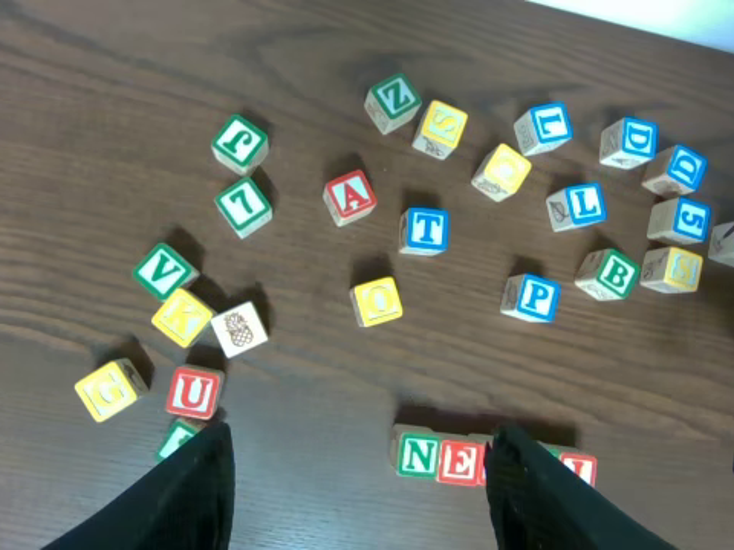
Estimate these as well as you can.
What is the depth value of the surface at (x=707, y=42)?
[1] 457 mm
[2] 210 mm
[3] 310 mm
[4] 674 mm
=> [1] 457 mm
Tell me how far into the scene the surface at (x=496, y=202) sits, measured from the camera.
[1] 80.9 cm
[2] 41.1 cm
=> [2] 41.1 cm
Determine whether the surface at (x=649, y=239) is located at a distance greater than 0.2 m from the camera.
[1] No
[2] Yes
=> [2] Yes
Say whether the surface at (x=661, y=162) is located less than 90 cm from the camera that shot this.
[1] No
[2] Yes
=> [2] Yes
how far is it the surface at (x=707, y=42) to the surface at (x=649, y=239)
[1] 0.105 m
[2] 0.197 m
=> [2] 0.197 m
